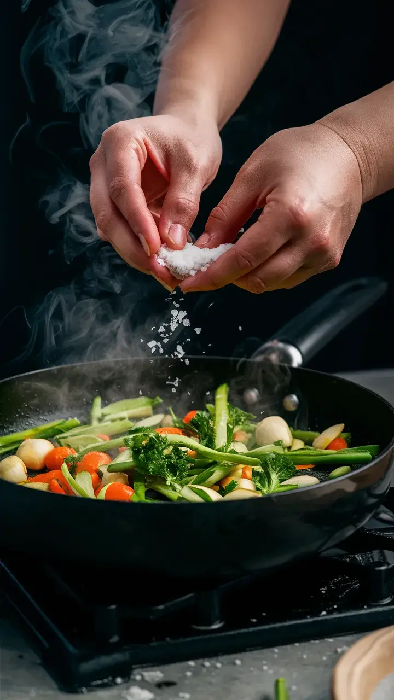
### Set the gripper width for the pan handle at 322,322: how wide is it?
The width across the pan handle at 322,322 works out to 3.3 cm.

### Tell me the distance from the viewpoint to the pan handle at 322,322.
From the lens, the pan handle at 322,322 is about 89.4 cm away.

